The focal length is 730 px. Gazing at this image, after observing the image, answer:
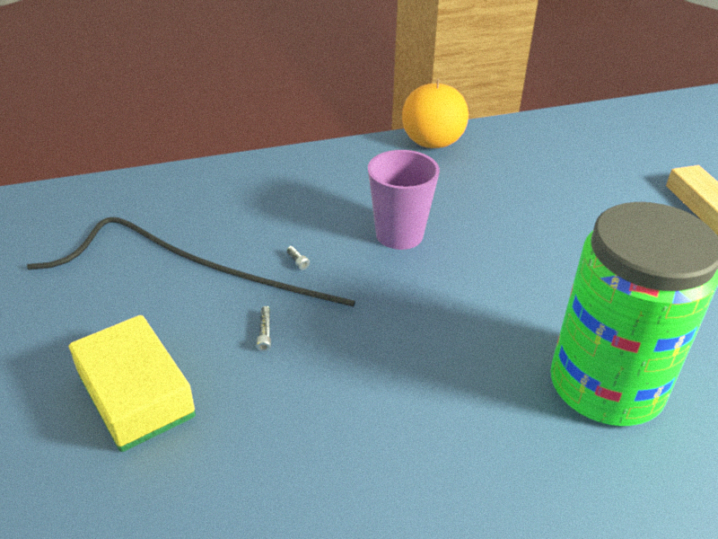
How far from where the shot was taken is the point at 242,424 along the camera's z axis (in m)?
0.55

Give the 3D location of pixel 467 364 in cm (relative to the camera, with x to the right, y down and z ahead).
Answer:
(8.9, 7.8, 59.9)

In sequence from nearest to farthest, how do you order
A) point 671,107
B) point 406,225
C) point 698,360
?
point 698,360 < point 406,225 < point 671,107

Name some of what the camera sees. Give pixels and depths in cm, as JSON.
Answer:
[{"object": "sponge", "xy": [132, 382], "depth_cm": 53.2}]

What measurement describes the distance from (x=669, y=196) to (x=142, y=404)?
58.6 centimetres

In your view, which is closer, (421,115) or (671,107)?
(421,115)

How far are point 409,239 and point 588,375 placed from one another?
236mm

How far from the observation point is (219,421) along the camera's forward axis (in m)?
0.55

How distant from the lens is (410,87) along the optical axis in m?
2.18

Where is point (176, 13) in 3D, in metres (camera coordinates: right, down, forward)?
(-0.910, -1.272, 3.646)

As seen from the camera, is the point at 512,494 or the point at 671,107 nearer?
the point at 512,494

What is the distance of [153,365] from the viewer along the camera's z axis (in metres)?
0.55

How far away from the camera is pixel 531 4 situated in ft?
6.40

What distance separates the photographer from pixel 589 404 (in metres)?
0.54

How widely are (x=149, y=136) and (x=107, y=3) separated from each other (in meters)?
1.43

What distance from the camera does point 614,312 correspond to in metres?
0.49

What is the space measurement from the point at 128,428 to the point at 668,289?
376 mm

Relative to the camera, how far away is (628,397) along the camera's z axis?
1.723 feet
